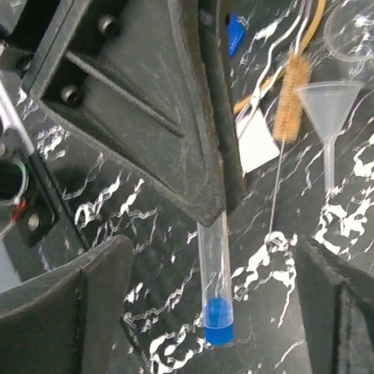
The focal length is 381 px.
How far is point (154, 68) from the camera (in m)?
0.137
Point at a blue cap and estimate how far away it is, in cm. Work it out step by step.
Position in the image: (219, 333)
Endpoints: (217, 297), (220, 344)
Apparent size = √((220 − 217)² + (344 − 297)²) = 47 px
Real size ≈ 2.1 cm
Distance = focal length × real size / apparent size = 381 × 2.1 / 47 = 17.0 cm
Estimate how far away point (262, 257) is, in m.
0.386
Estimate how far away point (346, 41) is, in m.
0.380
